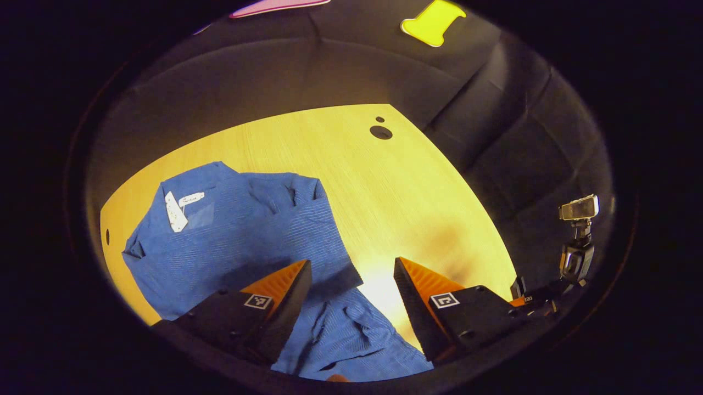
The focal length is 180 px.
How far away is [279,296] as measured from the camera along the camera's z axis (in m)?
0.09

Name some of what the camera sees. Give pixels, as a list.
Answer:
- stand (577, 236)
- blue garment (247, 236)

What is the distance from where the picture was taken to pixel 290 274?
0.394 feet

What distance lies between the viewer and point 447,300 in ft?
0.22
